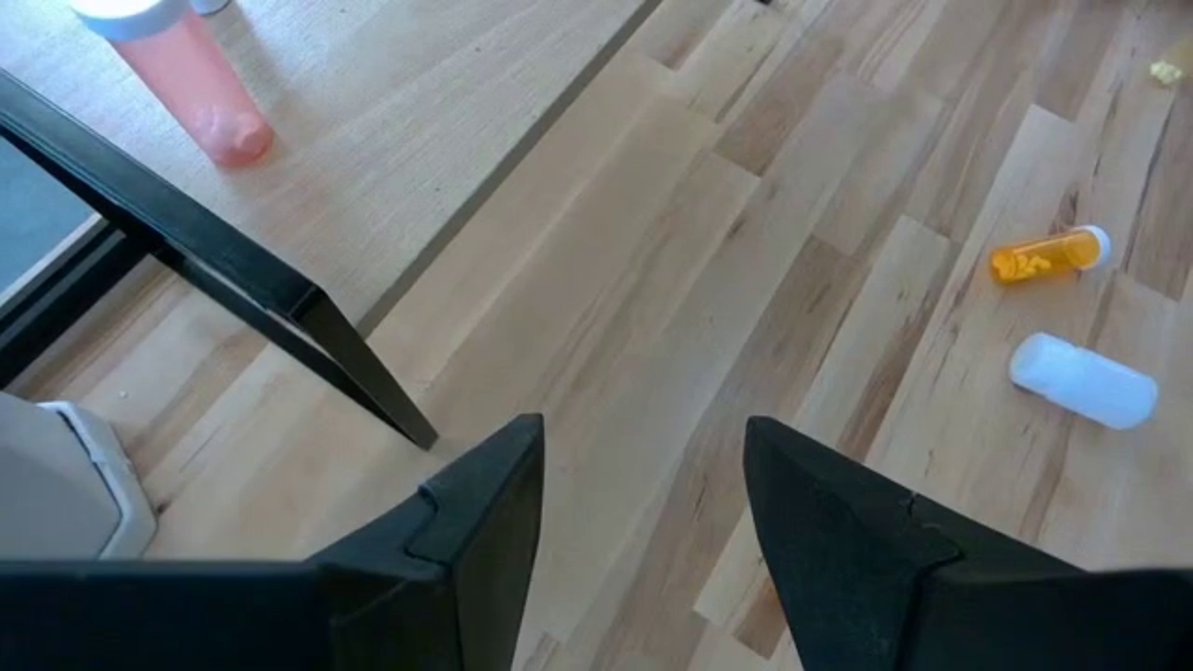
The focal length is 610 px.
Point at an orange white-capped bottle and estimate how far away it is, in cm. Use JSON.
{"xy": [1074, 250], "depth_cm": 36.8}
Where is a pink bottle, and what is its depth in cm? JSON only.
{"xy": [155, 30], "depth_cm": 15.3}
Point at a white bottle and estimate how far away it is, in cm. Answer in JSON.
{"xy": [1087, 383], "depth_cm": 32.8}
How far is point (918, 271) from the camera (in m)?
0.376
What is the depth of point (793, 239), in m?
0.378
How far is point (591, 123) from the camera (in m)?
0.401
